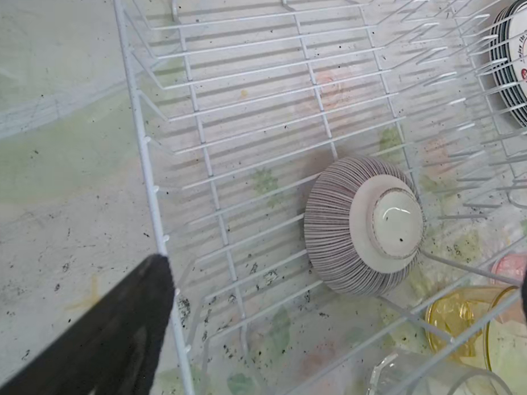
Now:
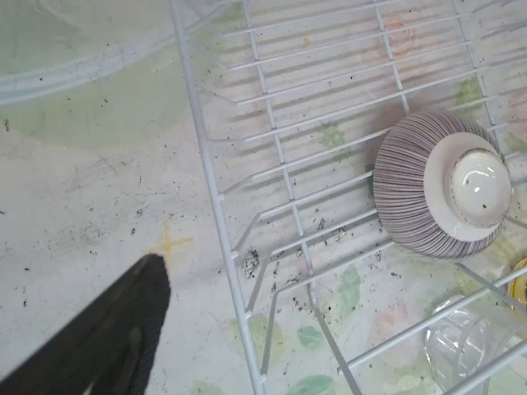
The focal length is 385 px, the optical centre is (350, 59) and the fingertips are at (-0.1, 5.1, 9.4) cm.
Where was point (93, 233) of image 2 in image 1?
[12, 292]
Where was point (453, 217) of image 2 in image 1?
[374, 251]
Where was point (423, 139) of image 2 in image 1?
[349, 182]
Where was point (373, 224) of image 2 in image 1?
[303, 266]
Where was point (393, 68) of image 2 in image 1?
[323, 118]
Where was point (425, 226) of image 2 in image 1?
[350, 261]
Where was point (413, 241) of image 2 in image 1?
[339, 276]
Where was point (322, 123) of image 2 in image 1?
[257, 170]
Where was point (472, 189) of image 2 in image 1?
[390, 224]
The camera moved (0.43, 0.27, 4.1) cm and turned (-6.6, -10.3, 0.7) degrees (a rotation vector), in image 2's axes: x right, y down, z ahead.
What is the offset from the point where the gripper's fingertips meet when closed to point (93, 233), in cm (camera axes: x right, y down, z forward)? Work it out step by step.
Same point in image 1: (12, 292)
Lens distortion: small
Corrected for the turn = (12, 292) rotated by (6.6, 10.3, -0.7) degrees = (135, 215)
Disparity in x = 135 - 93 = 42 px
Pixels from centre = 135 - 350 = -215 px
Depth = (focal length * move right - pixels from centre * move ahead) / disparity = (385 * 0.43 - (-215) * 4.1) / 42 = (165.55 - (-881.5)) / 42 = 1047.05 / 42 = 24.9 cm
Right of the camera ~ -16.6 cm
Down from the camera ~ 10.6 cm
Offset = (right, down, depth) - fingertips = (-16.6, 10.6, 24.9) - (-0.1, 5.1, 9.4) = (-16.5, 5.5, 15.5) cm
Between the fingers? no
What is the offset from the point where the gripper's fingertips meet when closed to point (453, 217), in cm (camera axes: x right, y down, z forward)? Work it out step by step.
Same point in image 1: (374, 251)
Lens distortion: small, but non-square pixels can throw off triangulation
Depth by eye ~ 26.0 cm
Right of the camera ~ 7.0 cm
Down from the camera ~ 10.0 cm
Offset = (right, down, depth) - fingertips = (7.0, 10.0, 26.0) - (-0.1, 5.1, 9.4) = (7.1, 4.9, 16.6) cm
Between the fingers? no
